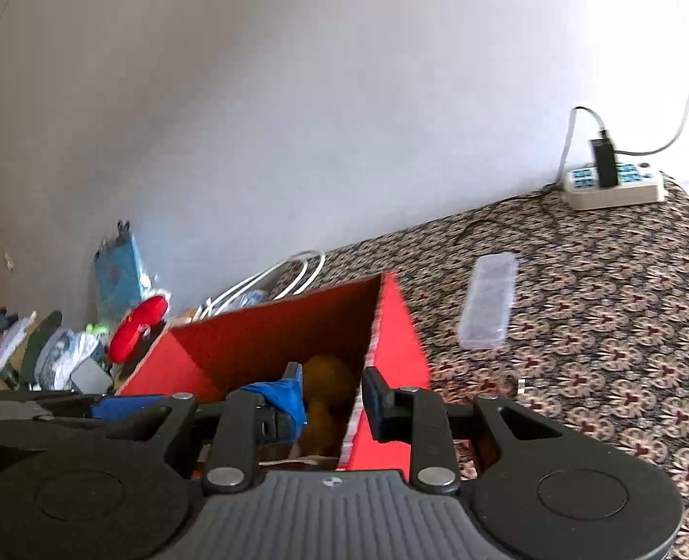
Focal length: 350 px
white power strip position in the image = column 628, row 193
